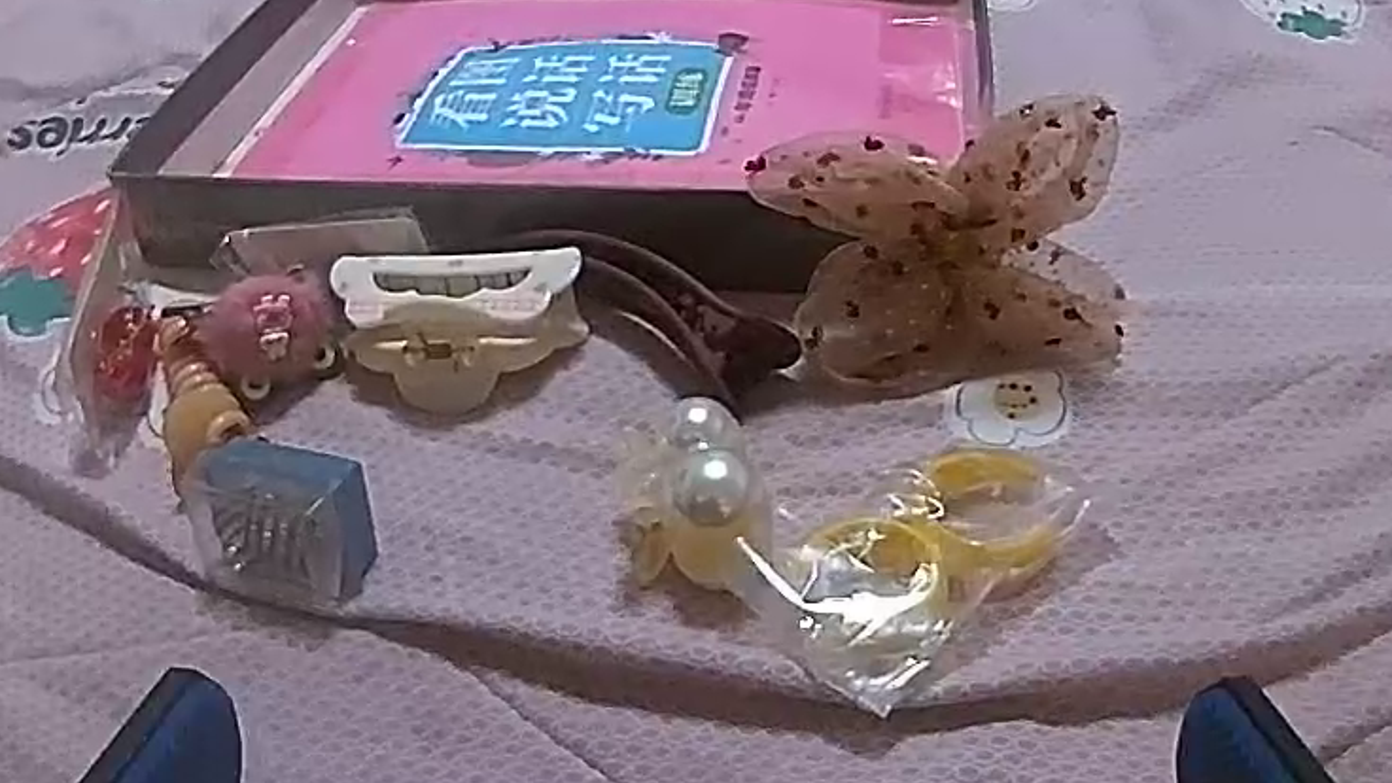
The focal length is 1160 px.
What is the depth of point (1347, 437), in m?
0.28
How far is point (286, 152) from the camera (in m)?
0.44
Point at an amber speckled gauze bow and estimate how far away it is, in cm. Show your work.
Position in the image: (944, 250)
Endpoints: (933, 156), (970, 378)
Apparent size = √((970 - 933)² + (378 - 156)²) = 225 px
Real size ≈ 6.3 cm
Depth = focal length × real size / apparent size = 1160 × 6.3 / 225 = 32.5 cm
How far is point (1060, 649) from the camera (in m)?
0.25
